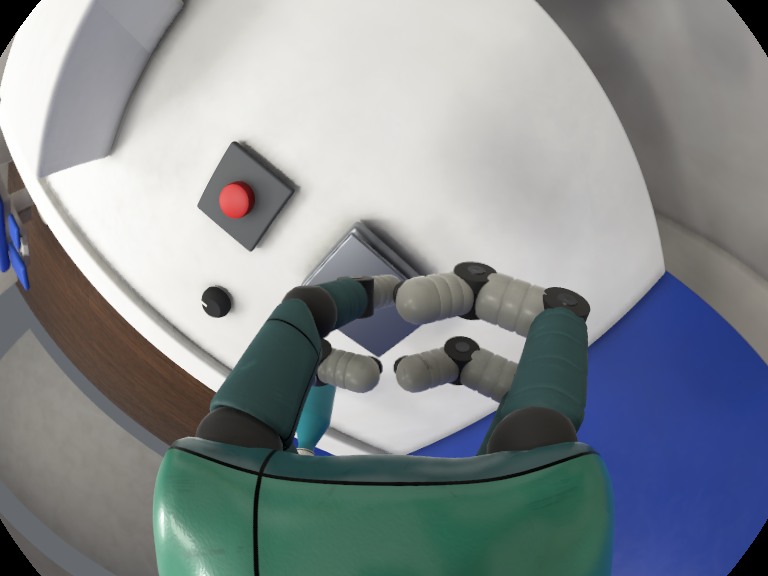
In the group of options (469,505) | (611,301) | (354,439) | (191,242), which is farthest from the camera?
(354,439)

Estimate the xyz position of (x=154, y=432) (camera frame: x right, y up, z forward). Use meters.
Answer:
(-3.669, -2.310, 2.759)

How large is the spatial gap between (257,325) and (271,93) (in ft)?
1.273

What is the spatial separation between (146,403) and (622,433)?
4158 millimetres

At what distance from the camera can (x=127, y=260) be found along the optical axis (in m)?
0.391

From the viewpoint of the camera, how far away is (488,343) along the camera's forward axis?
0.475 m

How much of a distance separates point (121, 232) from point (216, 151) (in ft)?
1.023

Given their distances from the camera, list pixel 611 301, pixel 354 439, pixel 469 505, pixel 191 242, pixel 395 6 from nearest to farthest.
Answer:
1. pixel 469 505
2. pixel 395 6
3. pixel 191 242
4. pixel 611 301
5. pixel 354 439

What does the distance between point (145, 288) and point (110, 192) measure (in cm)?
22.3

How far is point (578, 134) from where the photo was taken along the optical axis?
0.282m

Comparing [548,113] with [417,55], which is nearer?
[417,55]

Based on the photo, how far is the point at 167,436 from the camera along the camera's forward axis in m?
2.724

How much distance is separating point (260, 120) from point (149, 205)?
10.60 inches

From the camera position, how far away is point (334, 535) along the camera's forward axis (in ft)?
0.067

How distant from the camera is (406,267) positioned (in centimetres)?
37.0

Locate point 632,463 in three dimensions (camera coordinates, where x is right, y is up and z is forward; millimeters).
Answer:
(437, -309, 255)

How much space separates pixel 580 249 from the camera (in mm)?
375

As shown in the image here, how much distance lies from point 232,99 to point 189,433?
3854mm

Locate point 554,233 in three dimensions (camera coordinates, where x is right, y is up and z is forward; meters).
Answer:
(0.271, 0.086, 0.364)

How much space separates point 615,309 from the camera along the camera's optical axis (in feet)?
1.436

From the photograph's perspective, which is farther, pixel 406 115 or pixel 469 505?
pixel 406 115

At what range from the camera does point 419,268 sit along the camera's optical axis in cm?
40.0

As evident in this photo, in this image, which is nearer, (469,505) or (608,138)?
(469,505)
